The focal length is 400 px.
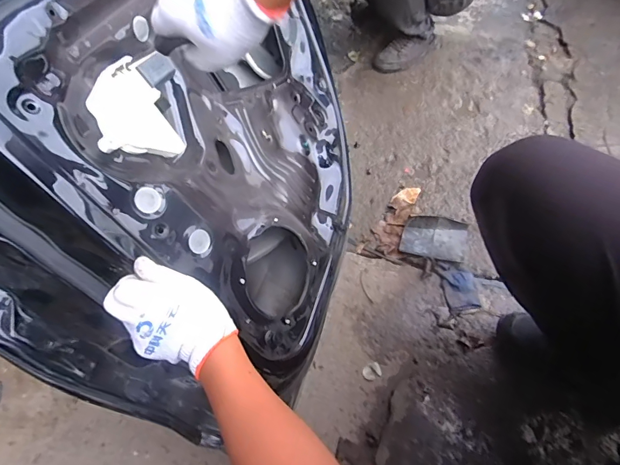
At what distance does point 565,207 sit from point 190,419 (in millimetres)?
558

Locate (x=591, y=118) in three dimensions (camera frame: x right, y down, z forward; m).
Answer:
(0.764, -0.309, 1.090)

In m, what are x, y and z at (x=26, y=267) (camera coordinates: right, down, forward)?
(-0.297, 0.037, 0.421)

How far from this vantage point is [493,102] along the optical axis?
3.927 ft

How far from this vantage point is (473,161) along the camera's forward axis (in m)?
1.061

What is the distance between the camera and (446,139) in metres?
1.124

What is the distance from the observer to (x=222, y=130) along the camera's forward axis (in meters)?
0.639

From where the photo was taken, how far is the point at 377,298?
838mm

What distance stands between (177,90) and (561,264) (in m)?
0.545

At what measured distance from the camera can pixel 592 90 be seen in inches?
45.15

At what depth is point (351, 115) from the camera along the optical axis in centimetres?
122.3

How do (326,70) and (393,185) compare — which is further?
(393,185)

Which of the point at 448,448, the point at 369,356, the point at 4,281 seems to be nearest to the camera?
the point at 4,281

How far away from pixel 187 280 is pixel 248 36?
0.264m

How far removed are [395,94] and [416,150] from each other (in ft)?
0.846

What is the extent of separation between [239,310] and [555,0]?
63.47 inches

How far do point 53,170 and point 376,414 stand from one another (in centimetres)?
60.9

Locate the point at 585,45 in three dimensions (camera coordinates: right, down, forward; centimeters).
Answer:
(84.5, -57.4, 123.4)

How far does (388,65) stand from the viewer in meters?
1.313

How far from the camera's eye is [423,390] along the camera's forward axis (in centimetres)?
71.8

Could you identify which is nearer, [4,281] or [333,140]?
[4,281]

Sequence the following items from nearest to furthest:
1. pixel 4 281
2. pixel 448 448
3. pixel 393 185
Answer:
pixel 4 281 < pixel 448 448 < pixel 393 185

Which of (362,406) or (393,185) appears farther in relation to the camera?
(393,185)
